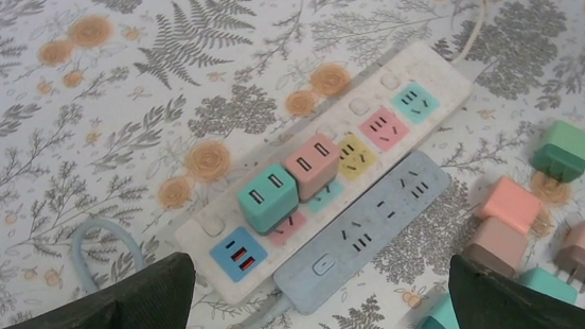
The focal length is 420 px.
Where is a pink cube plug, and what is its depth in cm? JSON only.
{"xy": [314, 163], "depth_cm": 30.7}
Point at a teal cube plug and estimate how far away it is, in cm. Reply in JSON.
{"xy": [267, 195], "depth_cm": 29.6}
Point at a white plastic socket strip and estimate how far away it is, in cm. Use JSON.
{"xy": [438, 66], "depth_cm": 39.8}
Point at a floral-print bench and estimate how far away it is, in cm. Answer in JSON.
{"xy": [107, 82], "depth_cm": 40.6}
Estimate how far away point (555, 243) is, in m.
0.38
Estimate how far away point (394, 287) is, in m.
0.36
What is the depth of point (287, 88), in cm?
41.6
